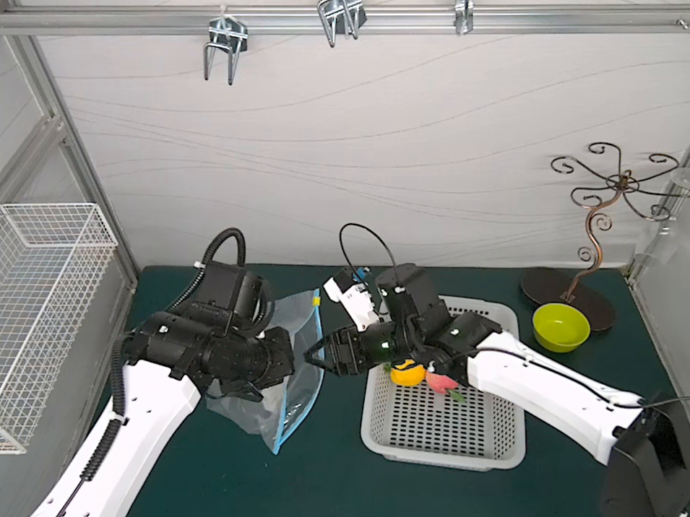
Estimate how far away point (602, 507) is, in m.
0.531
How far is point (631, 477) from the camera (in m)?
0.471
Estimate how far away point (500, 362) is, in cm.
58.5
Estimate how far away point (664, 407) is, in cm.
50.6
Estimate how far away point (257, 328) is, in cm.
63.9
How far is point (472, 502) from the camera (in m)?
0.897
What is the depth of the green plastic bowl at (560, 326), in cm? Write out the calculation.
True size ≈ 11.7 cm
Opposite edges: (539, 305), (580, 346)
Size in the image = √((580 - 539)² + (346 - 305)²) = 58 px
Focal length ≈ 530 px
Distance from the camera = focal length · true size / size in the image = 530 · 11.7 / 58 = 106.9 cm
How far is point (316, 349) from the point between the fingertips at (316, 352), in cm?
4.7
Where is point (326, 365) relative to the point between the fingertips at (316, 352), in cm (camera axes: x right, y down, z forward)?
1.9, 1.5, -5.3
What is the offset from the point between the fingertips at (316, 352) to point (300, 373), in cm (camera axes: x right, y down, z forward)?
-3.0, 3.8, 4.9
